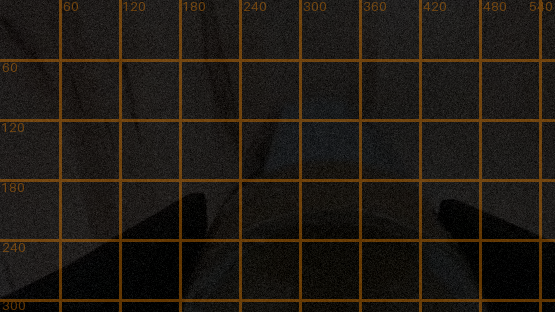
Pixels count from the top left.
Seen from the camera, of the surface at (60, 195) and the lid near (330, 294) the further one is the surface at (60, 195).
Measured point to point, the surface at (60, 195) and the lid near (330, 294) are 6.5 in apart.
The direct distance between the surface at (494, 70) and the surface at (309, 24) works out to 3.0 in.
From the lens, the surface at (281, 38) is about 6.6 in away.
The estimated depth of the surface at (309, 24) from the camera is 6.5 in.
